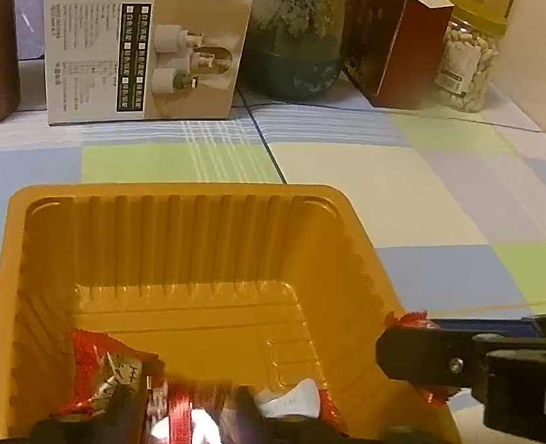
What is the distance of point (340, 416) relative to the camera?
10.72 inches

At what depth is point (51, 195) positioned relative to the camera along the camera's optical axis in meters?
0.266

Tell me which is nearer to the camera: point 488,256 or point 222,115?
point 488,256

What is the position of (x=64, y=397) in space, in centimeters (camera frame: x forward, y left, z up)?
(23.3, 10.9, -9.2)

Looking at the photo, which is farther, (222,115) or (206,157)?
(222,115)

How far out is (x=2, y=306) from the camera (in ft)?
0.663

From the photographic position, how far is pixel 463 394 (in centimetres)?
30.2

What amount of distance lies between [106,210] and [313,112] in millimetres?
314

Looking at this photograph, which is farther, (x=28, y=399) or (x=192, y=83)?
(x=192, y=83)

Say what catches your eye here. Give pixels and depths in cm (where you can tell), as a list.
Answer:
- dark red carton [395, 32]: 51.1 cm
- glass jar [296, 21]
- shiny red candy [186, 433]
- white box [143, 44]: 40.8 cm
- orange plastic tray [179, 260]: 31.2 cm

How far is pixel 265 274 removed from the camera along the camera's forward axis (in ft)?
1.112

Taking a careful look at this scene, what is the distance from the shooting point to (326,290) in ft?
1.021

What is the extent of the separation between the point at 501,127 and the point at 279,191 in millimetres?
457

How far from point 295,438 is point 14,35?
1.499 ft

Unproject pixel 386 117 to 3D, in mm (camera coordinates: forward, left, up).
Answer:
(562, -134, 122)

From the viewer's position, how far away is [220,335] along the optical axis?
0.981ft

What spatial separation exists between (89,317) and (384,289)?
177mm

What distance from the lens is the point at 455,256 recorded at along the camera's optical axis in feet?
1.329
